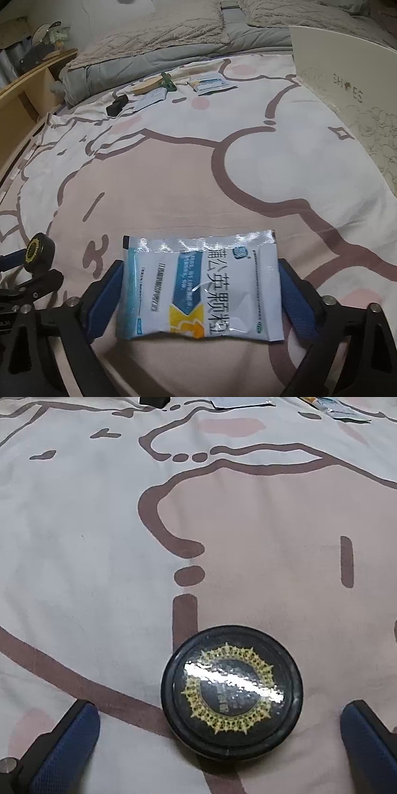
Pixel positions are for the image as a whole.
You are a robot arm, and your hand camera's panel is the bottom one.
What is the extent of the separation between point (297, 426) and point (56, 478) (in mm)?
216

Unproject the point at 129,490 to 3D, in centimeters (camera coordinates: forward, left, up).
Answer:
(17.5, 4.4, 6.8)

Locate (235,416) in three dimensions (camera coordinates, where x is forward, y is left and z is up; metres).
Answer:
(0.241, -0.032, 0.174)

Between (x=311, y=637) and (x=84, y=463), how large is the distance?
0.20 m

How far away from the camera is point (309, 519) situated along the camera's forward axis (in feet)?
0.50

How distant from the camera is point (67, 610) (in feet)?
0.40

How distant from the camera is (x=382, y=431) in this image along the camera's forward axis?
25.2cm

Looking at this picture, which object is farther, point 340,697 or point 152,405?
point 152,405

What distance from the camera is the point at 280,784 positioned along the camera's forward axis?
3.17 inches

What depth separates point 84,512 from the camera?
0.16m

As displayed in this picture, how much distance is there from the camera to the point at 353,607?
119mm

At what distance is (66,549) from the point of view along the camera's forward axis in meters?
0.14

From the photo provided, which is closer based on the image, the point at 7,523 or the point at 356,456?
the point at 7,523

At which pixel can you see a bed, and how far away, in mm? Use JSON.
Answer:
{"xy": [268, 524], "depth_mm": 150}

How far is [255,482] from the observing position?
174mm

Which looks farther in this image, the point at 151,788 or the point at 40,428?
the point at 40,428

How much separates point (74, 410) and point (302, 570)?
0.32 meters

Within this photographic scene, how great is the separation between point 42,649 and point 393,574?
0.18 m
